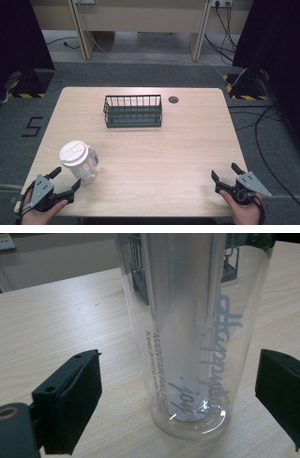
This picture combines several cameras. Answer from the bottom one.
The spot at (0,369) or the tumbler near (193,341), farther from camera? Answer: the spot at (0,369)
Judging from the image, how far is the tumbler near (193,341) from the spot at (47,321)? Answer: approximately 0.303 metres
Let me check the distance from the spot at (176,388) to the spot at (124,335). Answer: approximately 0.171 metres
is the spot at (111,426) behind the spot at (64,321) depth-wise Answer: no
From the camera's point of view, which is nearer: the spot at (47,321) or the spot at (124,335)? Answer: the spot at (124,335)
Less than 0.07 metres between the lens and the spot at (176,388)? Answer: no
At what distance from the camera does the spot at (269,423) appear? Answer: approximately 0.152 metres
